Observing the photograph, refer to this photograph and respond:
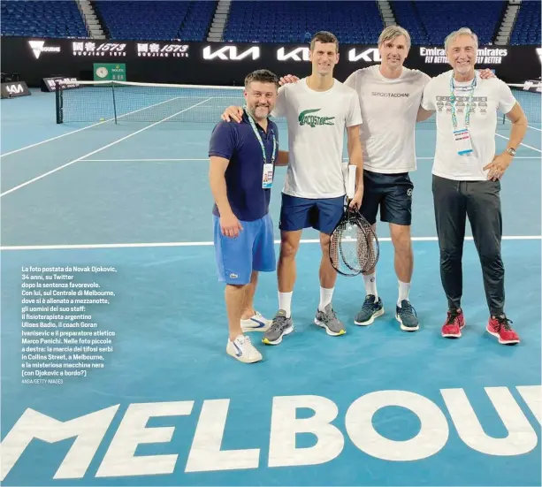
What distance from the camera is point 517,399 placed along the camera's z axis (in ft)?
12.0

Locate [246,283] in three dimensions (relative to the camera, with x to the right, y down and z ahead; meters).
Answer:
(-0.17, 0.27, 4.20)

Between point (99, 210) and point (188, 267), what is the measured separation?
245 cm

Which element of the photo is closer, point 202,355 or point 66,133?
point 202,355

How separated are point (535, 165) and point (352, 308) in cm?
702

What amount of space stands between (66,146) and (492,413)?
1094 cm

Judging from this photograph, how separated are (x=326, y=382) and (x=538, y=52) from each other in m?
28.3

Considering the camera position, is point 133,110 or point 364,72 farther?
point 133,110

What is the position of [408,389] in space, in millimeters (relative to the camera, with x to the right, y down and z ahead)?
(831, 884, 3781)

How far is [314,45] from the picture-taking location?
420 cm

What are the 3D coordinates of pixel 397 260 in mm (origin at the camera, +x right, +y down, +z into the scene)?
(978, 130, 4824)

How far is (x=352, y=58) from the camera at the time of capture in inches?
1071

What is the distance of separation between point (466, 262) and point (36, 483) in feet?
14.2

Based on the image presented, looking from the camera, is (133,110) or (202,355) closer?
(202,355)

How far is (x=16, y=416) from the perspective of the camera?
139 inches

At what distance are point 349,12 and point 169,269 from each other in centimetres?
3113

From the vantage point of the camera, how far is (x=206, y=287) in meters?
5.41

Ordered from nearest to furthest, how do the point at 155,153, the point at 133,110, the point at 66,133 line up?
1. the point at 155,153
2. the point at 66,133
3. the point at 133,110

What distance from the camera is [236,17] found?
33844 mm

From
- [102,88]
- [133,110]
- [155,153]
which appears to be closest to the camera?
[155,153]

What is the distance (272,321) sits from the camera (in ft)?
15.3

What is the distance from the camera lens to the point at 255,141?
4031 mm

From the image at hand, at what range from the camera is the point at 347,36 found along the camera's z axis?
3164cm
